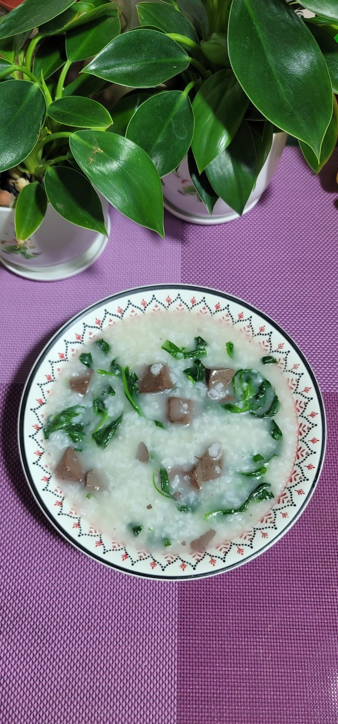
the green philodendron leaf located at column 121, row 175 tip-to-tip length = 7.8 cm
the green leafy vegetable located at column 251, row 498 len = 4.9 cm
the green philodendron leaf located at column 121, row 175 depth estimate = 38.6 cm
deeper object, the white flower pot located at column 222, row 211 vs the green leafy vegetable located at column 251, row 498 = the white flower pot
